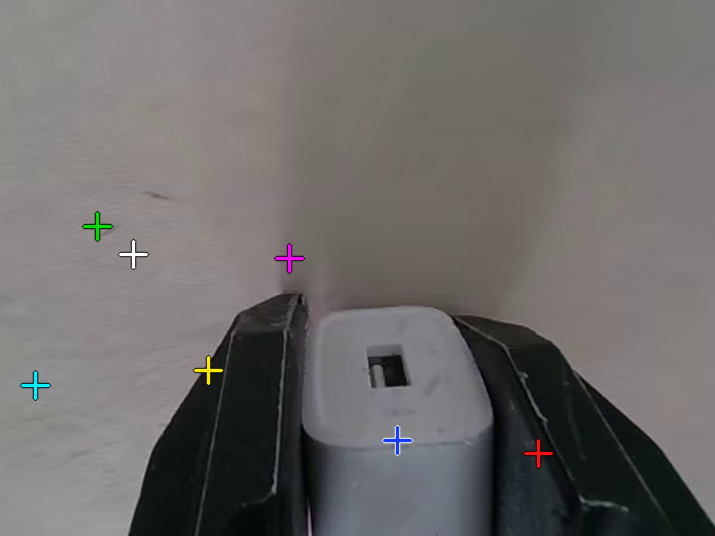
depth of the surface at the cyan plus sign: 10.2 cm
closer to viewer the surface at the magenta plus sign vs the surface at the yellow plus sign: the surface at the yellow plus sign
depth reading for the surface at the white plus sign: 9.4 cm
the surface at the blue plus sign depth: 7.5 cm
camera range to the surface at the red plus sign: 6.8 cm
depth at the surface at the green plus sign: 9.1 cm
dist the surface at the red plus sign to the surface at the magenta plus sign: 4.6 cm
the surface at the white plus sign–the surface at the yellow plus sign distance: 2.8 cm
